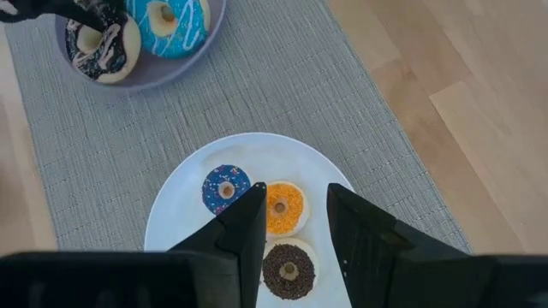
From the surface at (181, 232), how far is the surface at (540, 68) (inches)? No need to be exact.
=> Roughly 15 inches.
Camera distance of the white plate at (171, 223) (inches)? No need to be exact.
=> Estimated at 10 inches.
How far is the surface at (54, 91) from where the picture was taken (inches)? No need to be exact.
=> Approximately 13 inches.
